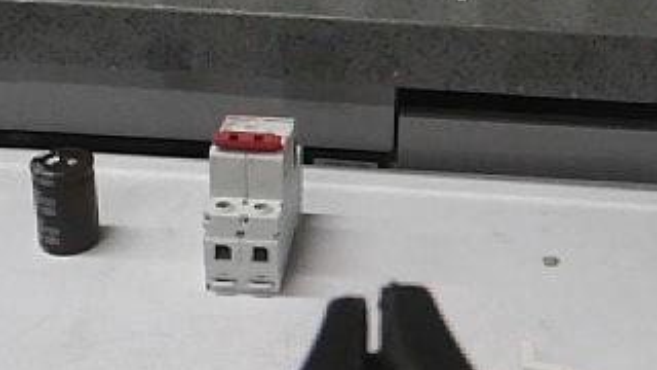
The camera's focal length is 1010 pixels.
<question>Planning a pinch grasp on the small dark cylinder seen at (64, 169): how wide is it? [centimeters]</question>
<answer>About 2.8 cm.</answer>
